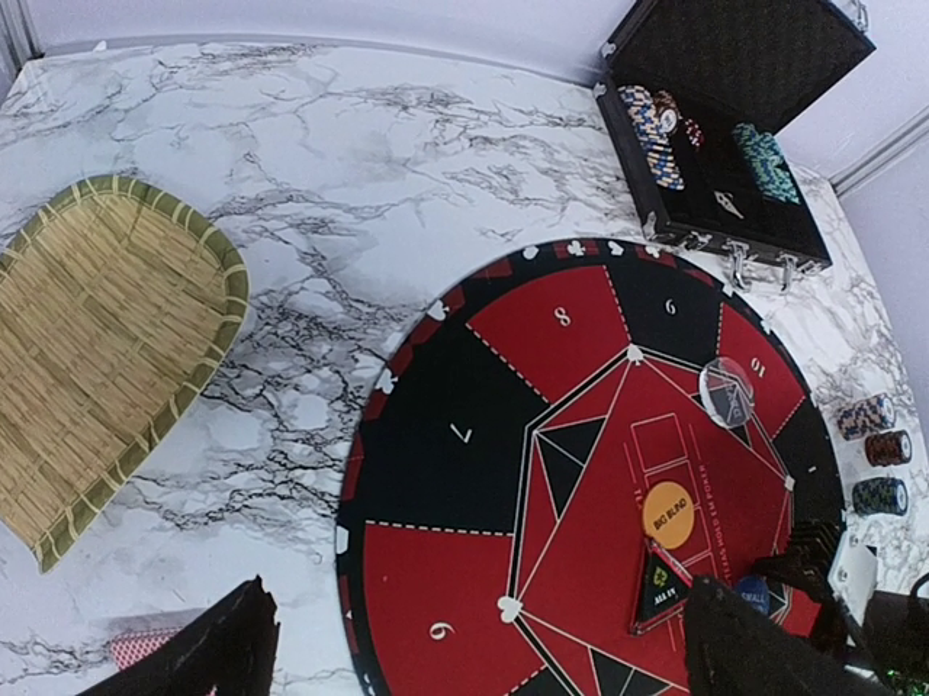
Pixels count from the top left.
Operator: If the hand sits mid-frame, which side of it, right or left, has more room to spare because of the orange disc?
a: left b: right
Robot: a
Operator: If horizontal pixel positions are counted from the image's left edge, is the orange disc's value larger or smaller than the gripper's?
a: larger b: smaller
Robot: a
